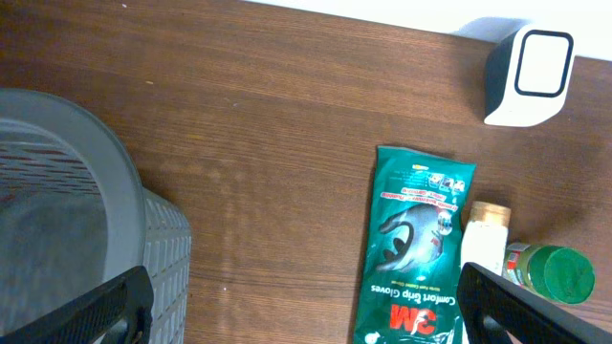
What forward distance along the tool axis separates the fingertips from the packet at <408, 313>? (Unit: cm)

Close to 21.1 centimeters.

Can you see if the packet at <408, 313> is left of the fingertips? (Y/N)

N.

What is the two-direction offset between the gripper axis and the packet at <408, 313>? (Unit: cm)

Move the gripper 13.3 centimeters to the right and 27.1 centimeters down.

